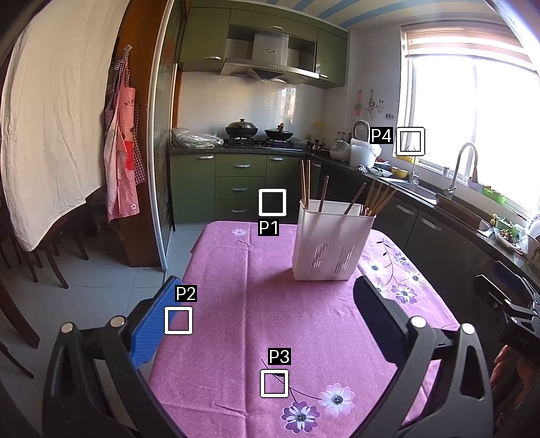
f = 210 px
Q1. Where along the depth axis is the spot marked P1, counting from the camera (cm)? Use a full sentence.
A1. The range from the camera to the spot marked P1 is 207.3 cm.

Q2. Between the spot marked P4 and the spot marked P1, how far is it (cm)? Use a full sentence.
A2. The estimated distance from the spot marked P4 to the spot marked P1 is 148.3 cm.

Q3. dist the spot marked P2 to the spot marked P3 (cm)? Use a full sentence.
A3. The spot marked P2 and the spot marked P3 are 18.1 cm apart.

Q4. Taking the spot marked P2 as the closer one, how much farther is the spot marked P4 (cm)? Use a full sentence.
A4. Taking the spot marked P2 as the reference, the spot marked P4 is farther away by 114.6 cm.

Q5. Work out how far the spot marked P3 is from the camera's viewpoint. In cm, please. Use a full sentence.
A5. From the viewpoint of this photo, the spot marked P3 is 21.5 cm away.

